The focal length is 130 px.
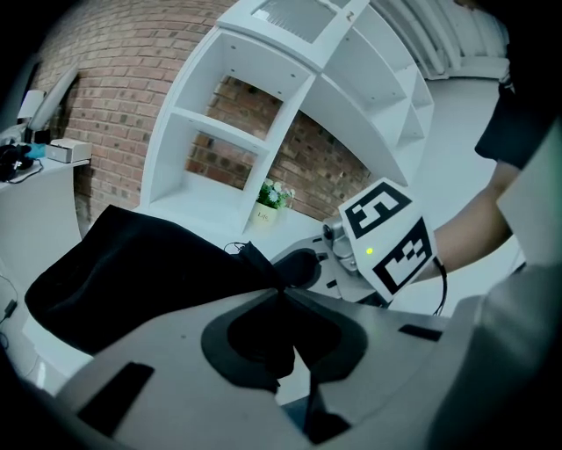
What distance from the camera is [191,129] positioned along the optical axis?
13.27 inches

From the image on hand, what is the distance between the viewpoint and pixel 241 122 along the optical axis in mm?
478

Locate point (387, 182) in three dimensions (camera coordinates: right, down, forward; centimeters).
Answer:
(10.2, -3.9, 10.3)

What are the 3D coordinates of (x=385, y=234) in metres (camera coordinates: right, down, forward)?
(0.071, 0.007, 0.076)

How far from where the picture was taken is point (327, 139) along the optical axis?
2.014 ft

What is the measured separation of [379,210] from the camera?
92mm

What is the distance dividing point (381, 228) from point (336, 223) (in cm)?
5.1

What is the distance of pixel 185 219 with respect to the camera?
304 millimetres

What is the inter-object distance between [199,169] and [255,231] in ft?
1.28

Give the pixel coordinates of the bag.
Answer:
(132, 267)

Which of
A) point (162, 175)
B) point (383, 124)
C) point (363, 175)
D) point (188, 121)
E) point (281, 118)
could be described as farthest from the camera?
point (363, 175)

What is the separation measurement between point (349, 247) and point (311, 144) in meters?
0.66

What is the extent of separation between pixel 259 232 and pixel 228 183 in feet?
0.99

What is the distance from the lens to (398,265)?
0.07 m

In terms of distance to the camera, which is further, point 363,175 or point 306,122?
point 363,175

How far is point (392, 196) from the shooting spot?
0.09 m

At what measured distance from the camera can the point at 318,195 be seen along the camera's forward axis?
75.6 centimetres
